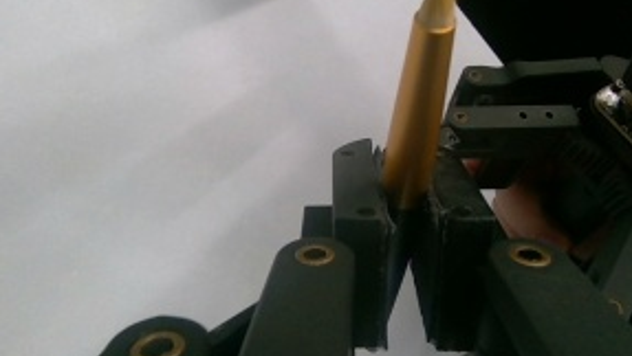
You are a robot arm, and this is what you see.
Between point (164, 238) and point (399, 192), which is nearer the lens?
Answer:
Point (399, 192)
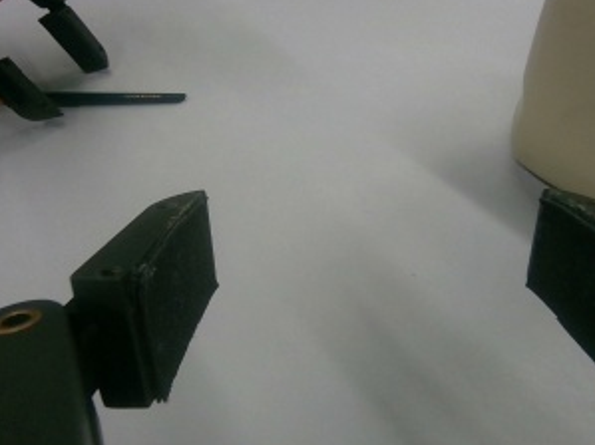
Between point (261, 48) and point (140, 205), which is nearer the lens?
Answer:
Point (140, 205)
